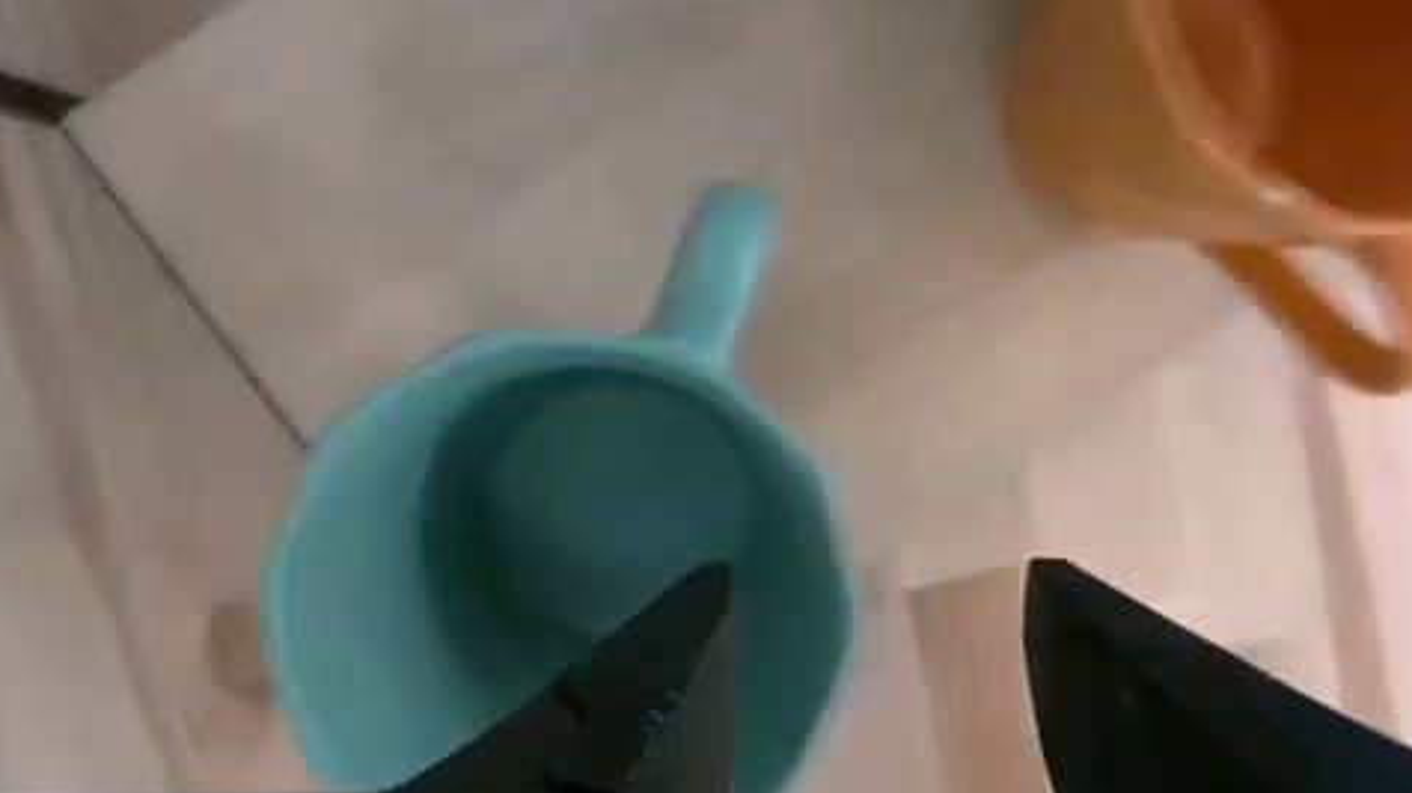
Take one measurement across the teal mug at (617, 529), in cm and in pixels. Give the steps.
Actual size ≈ 8.5 cm
Opposite edges: (261, 605), (825, 485)
Size in the image = sqrt((825 - 261)^2 + (605 - 485)^2) = 577 px
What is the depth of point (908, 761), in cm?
30.3
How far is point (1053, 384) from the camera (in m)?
0.249
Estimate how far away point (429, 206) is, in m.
0.230
